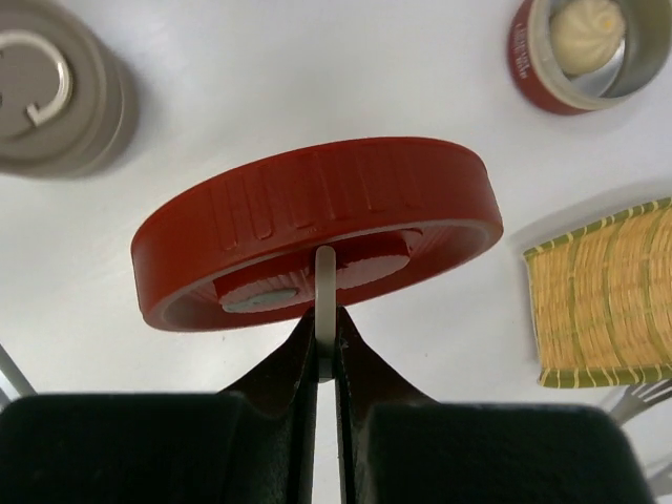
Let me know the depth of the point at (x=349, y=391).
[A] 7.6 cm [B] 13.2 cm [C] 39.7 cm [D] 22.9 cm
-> [A] 7.6 cm
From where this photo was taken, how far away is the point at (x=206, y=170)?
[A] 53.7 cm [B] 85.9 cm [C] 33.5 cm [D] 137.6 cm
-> [C] 33.5 cm
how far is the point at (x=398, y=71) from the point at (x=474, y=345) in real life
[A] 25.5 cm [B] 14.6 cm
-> [A] 25.5 cm
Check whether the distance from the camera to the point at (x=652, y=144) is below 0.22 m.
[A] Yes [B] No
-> [B] No
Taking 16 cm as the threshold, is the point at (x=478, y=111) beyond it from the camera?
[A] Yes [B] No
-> [A] Yes
